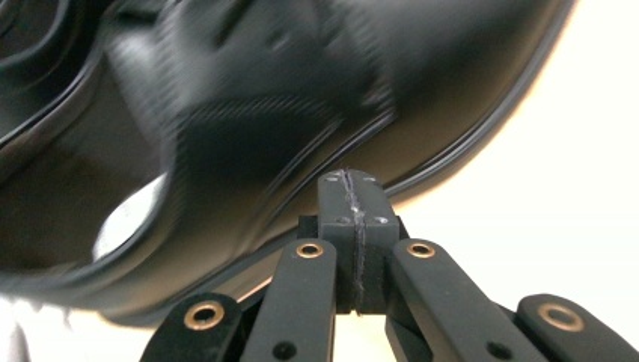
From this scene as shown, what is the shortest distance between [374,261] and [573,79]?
138 millimetres

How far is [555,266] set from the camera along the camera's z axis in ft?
0.408

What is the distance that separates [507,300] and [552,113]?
0.090 meters

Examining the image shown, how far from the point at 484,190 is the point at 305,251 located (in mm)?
103

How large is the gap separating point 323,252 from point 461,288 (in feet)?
0.093

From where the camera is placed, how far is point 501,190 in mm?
141

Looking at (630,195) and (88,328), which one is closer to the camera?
(630,195)

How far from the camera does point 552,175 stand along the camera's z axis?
0.447 ft

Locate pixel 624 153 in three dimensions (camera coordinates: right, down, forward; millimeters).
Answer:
(123, -11, 131)

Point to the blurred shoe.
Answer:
[249, 113]

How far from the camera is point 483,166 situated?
0.147m

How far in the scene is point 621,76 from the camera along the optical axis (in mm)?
142

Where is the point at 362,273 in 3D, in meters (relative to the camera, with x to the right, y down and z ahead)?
(0.011, 0.023, 0.082)

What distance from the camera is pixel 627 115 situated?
0.444 feet

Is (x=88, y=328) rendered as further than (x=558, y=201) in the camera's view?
Yes

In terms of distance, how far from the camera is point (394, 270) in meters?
0.072

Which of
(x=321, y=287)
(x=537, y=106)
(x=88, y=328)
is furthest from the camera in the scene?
(x=88, y=328)

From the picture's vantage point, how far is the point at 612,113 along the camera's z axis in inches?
5.41
